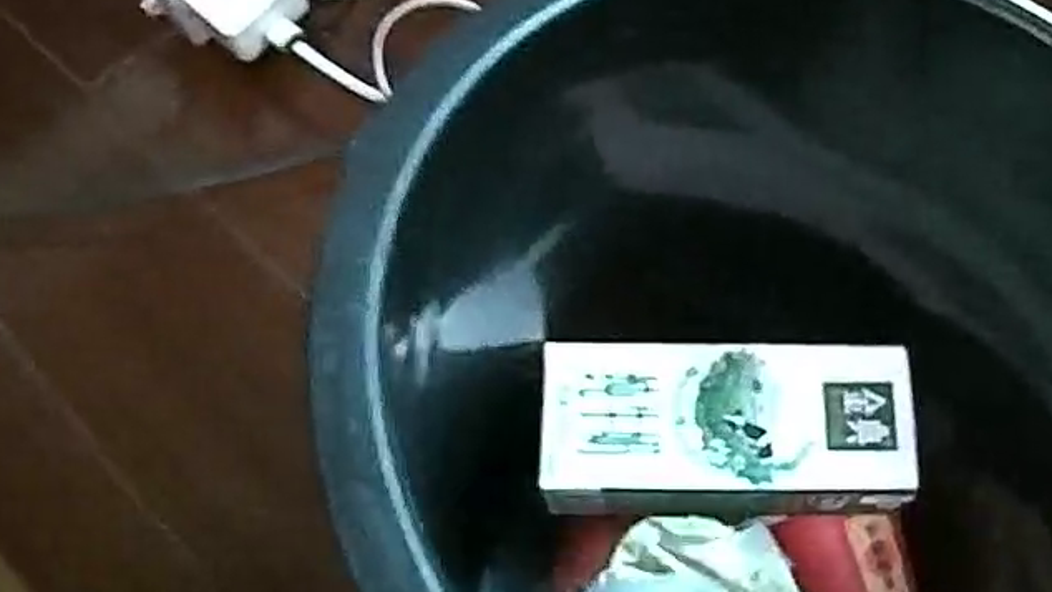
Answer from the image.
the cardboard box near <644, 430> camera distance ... 34.1 centimeters
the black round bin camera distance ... 29.4 centimeters
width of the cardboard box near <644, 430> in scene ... 5.9 centimeters
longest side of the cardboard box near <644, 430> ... 13.0 centimeters
